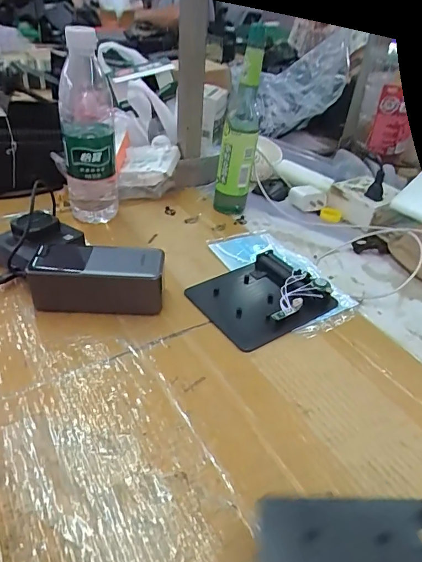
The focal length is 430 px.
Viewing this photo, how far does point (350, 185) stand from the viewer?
65.3cm

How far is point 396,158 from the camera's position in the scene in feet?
2.596

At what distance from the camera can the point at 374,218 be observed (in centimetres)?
60.1

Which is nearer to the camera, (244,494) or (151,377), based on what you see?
(244,494)

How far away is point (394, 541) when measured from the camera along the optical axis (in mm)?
247

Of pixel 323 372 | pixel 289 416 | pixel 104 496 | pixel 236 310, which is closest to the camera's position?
pixel 104 496

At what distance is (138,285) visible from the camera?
1.349 feet

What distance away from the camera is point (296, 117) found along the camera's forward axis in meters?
0.842

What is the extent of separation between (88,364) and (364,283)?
33.2cm

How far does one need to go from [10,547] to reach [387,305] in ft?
1.352

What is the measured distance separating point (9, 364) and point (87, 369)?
0.069 m

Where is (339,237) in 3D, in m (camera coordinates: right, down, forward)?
(0.177, -0.060, 0.587)

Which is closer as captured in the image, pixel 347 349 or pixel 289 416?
pixel 289 416

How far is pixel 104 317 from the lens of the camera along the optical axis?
1.412 feet

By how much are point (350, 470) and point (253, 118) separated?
451mm

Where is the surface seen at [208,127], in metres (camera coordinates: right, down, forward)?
(-0.005, -0.286, 0.795)

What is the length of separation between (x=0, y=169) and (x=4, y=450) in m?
0.474

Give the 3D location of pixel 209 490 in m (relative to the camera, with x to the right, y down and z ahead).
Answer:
(-0.001, 0.144, 0.293)

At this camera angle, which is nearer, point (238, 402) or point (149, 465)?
point (149, 465)

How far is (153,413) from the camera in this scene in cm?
34.2

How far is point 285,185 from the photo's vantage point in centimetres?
69.2

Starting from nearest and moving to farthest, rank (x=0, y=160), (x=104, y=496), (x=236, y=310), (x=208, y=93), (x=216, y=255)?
(x=104, y=496)
(x=236, y=310)
(x=216, y=255)
(x=0, y=160)
(x=208, y=93)

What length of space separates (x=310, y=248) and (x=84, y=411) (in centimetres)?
36.4
